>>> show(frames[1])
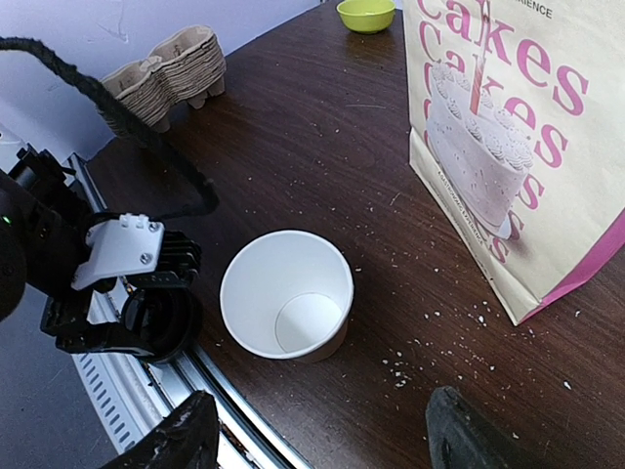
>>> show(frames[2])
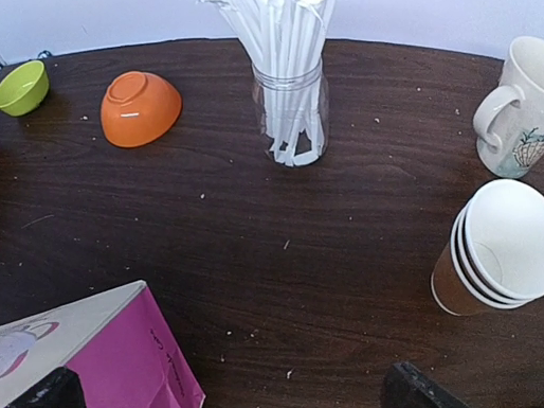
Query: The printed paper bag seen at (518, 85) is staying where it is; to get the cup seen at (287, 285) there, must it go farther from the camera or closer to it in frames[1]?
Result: closer
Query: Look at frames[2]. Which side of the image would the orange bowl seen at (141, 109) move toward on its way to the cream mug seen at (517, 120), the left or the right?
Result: right
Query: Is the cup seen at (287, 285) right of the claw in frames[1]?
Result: no
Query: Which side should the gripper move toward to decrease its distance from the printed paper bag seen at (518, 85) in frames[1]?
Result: right
